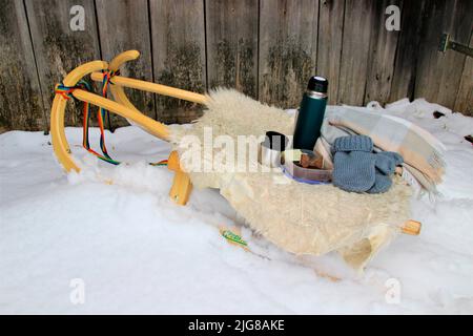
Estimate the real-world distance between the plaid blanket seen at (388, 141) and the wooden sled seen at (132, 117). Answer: Roughly 0.9 m in a straight line.
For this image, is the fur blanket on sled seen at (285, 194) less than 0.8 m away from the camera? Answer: No
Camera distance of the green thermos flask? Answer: Roughly 2.0 m.
